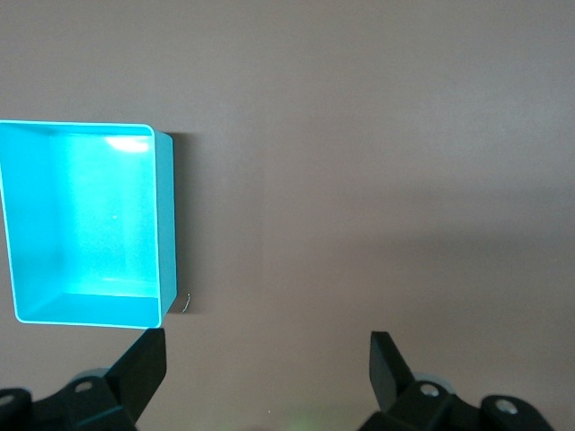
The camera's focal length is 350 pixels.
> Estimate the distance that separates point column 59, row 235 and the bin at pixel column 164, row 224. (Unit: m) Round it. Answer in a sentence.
The distance separating point column 59, row 235 and the bin at pixel column 164, row 224 is roughly 0.23 m.
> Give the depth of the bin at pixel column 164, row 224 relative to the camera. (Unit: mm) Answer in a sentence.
The bin at pixel column 164, row 224 has a depth from the camera of 578 mm.
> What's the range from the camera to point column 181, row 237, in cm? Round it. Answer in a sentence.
Measured from the camera, point column 181, row 237 is 63 cm away.
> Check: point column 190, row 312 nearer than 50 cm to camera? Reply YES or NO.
NO
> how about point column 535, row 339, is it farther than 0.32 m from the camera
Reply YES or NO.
YES
